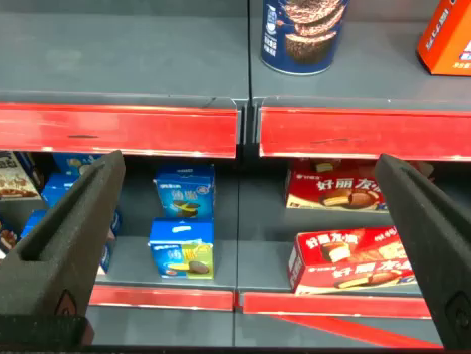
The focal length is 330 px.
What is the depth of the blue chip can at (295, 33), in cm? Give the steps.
Physical span: about 5.9 cm
Edge pixels: (263, 33), (338, 33)
Span in the image = 338 - 263 = 75 px
Distance = focal length * physical span / span in the image = 330 * 5.9 / 75 = 26.0 cm
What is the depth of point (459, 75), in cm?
27.7
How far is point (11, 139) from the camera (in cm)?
27.0
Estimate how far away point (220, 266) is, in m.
0.58
